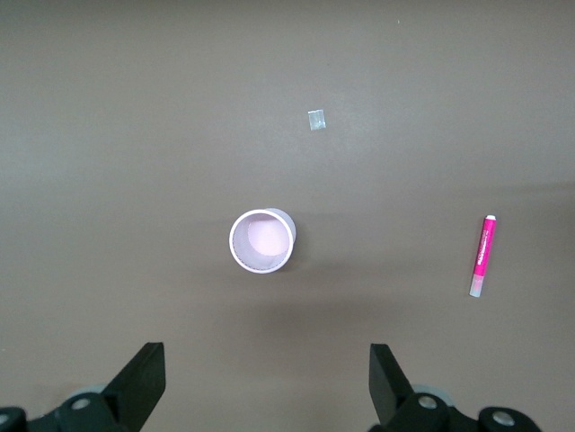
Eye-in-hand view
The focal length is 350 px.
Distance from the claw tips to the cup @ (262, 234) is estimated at 413 millimetres.
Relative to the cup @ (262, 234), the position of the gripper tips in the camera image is lower.
